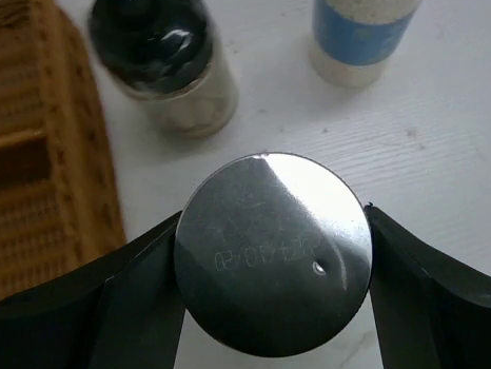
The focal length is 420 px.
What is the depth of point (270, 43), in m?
0.297
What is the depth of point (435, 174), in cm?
28.0
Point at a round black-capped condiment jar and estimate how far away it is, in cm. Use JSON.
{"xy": [154, 34], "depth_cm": 17.8}
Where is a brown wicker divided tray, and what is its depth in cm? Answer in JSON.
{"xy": [36, 211], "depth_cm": 26.8}
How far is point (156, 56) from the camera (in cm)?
18.2
